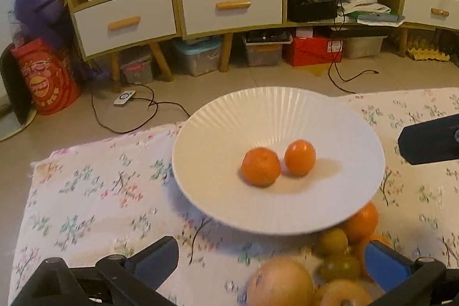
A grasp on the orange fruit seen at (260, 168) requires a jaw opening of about 3.8 centimeters.
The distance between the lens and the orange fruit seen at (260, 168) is 27.7 centimeters.
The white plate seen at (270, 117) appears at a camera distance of 34.7 centimeters.
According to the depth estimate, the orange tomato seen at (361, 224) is 24.1 centimeters from the camera.
